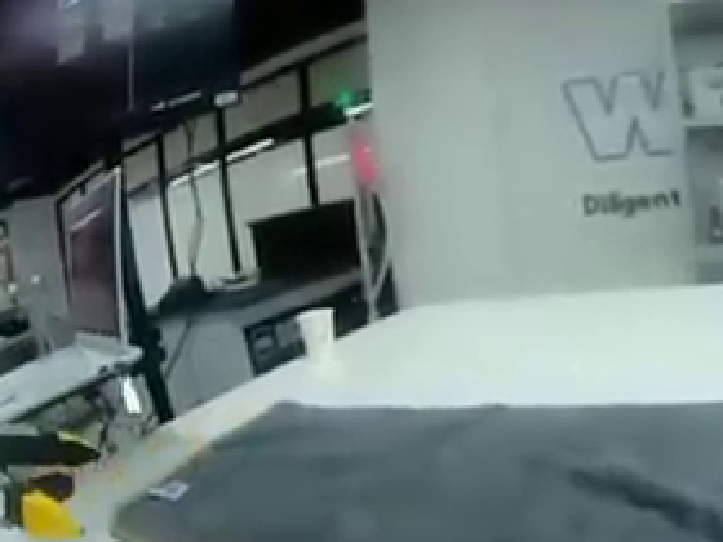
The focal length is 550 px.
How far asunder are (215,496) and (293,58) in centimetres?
407.0

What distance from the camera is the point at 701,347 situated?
0.642 m

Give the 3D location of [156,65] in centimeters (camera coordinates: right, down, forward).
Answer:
(-31.3, -28.8, 70.9)

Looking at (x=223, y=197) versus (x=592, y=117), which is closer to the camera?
(x=592, y=117)

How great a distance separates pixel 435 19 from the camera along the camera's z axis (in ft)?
9.589

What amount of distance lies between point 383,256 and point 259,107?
2.072 meters

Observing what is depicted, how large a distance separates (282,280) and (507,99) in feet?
5.252

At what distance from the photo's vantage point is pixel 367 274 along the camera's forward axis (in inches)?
124.64

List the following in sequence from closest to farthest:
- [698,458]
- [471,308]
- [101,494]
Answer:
[698,458], [101,494], [471,308]

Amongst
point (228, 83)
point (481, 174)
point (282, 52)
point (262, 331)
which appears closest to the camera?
point (228, 83)

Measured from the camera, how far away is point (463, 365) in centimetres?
80.2

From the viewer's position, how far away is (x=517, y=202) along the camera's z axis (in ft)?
9.573

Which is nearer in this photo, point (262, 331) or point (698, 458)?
point (698, 458)

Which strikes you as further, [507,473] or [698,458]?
[507,473]

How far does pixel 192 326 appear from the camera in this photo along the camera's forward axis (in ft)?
8.425

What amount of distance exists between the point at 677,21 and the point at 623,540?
8.484ft

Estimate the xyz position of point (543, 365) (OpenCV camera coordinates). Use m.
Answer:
(0.253, 0.132, 0.727)

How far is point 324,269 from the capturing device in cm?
326.2

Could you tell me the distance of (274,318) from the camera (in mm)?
2714

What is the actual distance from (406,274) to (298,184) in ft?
4.944

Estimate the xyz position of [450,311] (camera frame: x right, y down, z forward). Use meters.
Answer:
(0.213, 0.096, 1.294)

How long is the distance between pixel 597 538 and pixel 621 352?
45.6cm

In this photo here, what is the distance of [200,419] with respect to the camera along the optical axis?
0.815 m
